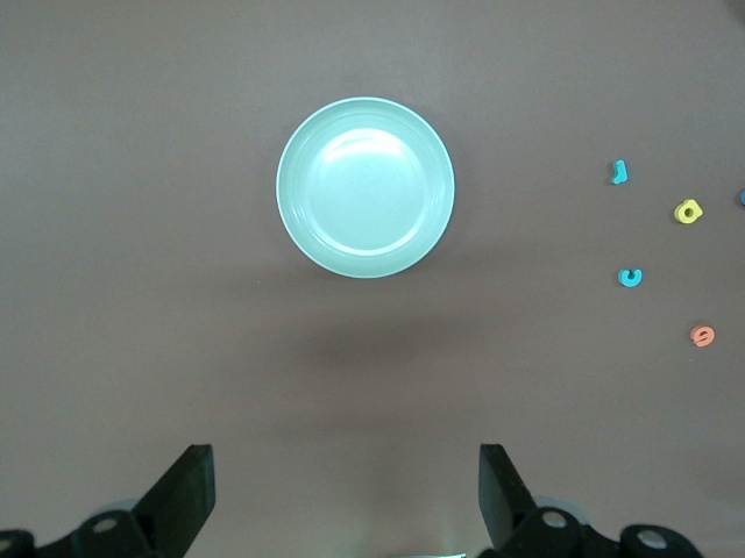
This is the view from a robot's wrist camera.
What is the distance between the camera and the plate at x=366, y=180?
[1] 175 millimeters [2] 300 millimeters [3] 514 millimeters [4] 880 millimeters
3
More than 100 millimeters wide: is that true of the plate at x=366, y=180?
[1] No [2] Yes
2
